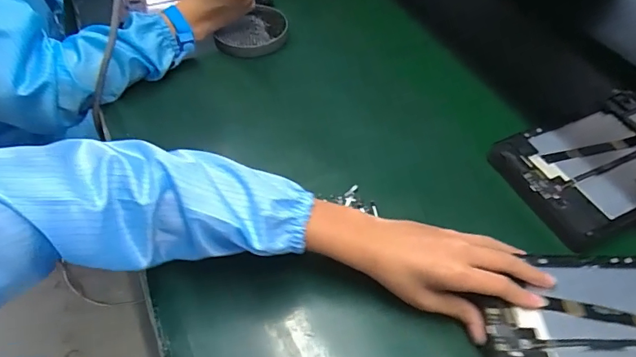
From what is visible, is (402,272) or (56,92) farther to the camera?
(56,92)

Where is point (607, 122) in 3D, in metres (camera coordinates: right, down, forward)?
(0.373, -0.072, 0.566)

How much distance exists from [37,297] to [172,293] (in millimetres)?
1047

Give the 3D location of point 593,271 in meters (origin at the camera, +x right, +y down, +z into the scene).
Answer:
(0.262, 0.088, 0.417)

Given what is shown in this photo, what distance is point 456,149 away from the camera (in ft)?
1.898

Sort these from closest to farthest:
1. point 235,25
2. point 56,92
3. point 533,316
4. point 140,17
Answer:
point 533,316
point 56,92
point 140,17
point 235,25

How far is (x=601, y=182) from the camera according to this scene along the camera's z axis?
500mm

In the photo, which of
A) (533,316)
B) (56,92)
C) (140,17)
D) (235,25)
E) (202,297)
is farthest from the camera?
(235,25)

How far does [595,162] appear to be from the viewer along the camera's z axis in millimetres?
520

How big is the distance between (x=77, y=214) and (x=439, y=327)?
12.44 inches

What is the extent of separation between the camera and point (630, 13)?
0.973 metres

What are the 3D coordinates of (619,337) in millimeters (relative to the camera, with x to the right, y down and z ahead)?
(259, 136, 375)

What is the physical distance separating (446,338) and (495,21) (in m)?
0.939

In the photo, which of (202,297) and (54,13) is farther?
(54,13)

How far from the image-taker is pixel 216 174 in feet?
1.320

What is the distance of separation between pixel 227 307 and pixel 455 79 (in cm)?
40.5

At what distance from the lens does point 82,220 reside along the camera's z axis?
1.075ft

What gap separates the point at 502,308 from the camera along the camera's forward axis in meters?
0.383

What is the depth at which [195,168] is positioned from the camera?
378mm

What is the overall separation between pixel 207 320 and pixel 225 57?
419mm

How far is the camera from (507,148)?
538mm

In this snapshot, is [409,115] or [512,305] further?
[409,115]

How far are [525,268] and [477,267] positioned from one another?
5.1cm
